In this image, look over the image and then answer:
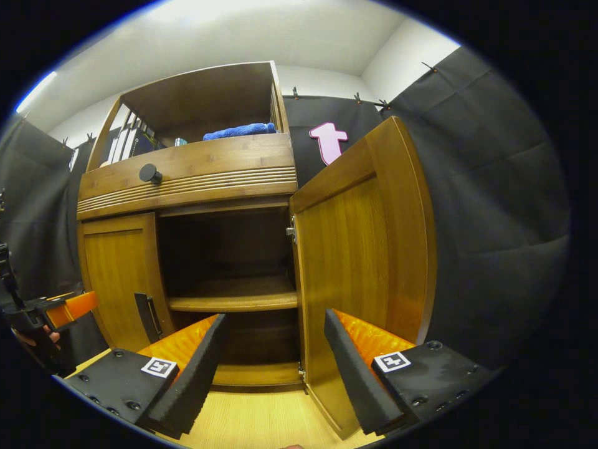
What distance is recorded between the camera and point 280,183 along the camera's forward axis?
0.340m

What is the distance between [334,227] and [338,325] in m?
0.123

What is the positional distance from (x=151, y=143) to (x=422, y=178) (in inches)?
28.72

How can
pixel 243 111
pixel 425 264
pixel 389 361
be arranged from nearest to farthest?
pixel 389 361 < pixel 425 264 < pixel 243 111

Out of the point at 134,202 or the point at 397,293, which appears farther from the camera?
the point at 134,202

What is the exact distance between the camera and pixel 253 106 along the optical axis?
0.665m

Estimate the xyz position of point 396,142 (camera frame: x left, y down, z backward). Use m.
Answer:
(-0.063, -0.057, -0.105)

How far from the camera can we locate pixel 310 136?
2.893ft

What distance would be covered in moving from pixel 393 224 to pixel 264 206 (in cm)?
25.7

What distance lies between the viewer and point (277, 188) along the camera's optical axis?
13.29 inches

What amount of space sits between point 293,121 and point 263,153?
27.15 inches

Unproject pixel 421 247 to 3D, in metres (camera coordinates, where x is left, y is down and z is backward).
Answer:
(-0.071, 0.014, -0.099)

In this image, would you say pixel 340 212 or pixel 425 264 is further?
pixel 340 212

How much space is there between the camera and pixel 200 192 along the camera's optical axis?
12.27 inches

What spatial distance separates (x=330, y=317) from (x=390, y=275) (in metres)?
0.055

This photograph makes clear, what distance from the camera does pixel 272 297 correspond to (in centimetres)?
40.9

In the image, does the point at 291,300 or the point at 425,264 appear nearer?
the point at 425,264

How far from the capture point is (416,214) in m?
0.102

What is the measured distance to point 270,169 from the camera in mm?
342

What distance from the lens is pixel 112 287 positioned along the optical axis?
27.5 cm

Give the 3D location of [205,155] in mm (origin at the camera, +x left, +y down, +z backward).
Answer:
(170, -148, -322)

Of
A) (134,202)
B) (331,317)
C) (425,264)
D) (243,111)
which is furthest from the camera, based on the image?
(243,111)

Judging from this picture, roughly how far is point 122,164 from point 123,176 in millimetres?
37
